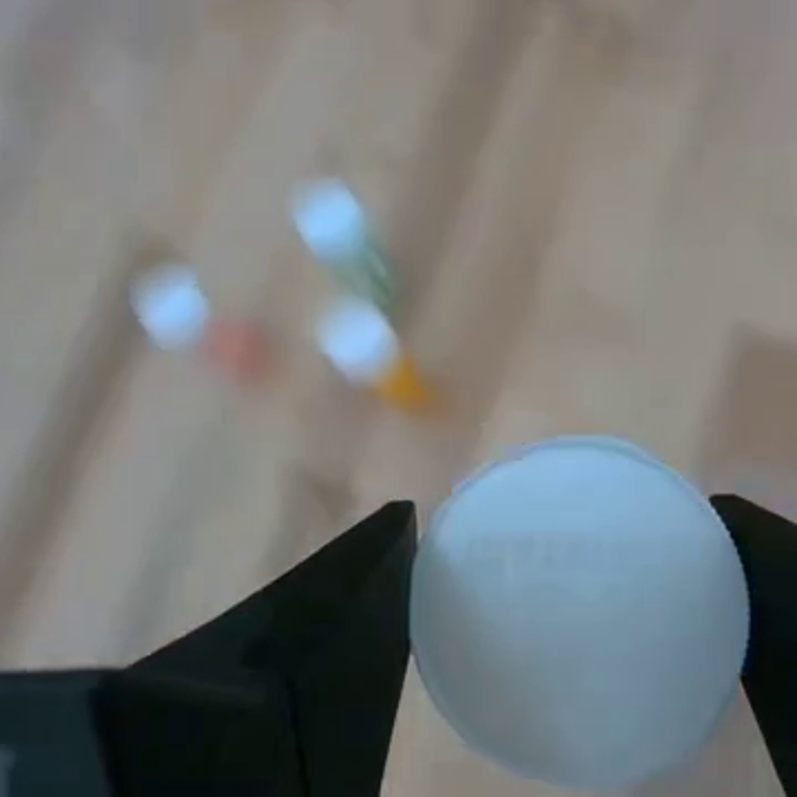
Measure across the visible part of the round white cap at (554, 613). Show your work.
Physical span ≈ 4.3 cm
Edges: (410, 613), (747, 613)
Span in the image = 747 - 410 = 337 px
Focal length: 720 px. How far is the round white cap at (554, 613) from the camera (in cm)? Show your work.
Distance from the camera = focal length · physical span / span in the image = 720 · 4.3 / 337 = 9.2 cm
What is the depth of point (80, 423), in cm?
34.2
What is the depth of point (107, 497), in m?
0.332
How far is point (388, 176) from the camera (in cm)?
35.2
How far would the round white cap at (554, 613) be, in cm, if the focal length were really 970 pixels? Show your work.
Distance from the camera = focal length · physical span / span in the image = 970 · 4.3 / 337 = 12.4 cm
